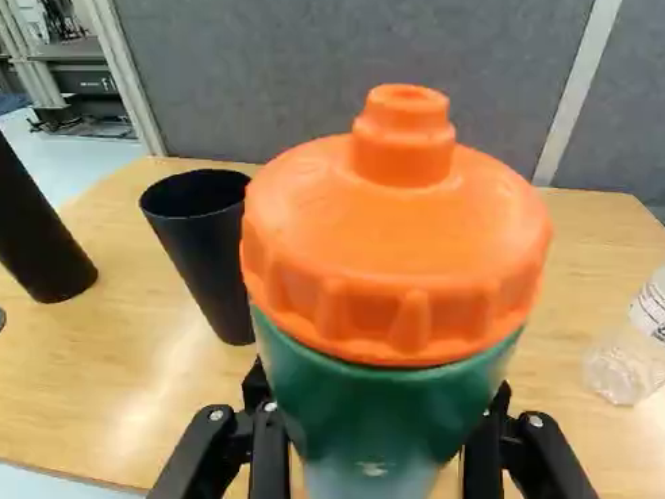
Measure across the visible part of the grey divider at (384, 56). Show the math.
Real size ≈ 82.7 cm
Edge pixels: (133, 56), (573, 56)
Size in pixels = 573 - 133 = 440 px
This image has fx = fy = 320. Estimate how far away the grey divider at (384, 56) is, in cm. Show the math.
Depth = focal length × real size / size in pixels = 320 × 82.7 / 440 = 60.1 cm
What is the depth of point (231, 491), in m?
0.257
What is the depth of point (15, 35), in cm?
217.7
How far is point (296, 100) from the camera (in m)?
0.648
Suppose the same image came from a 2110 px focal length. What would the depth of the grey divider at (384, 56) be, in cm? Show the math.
Depth = focal length × real size / size in pixels = 2110 × 82.7 / 440 = 396.6 cm
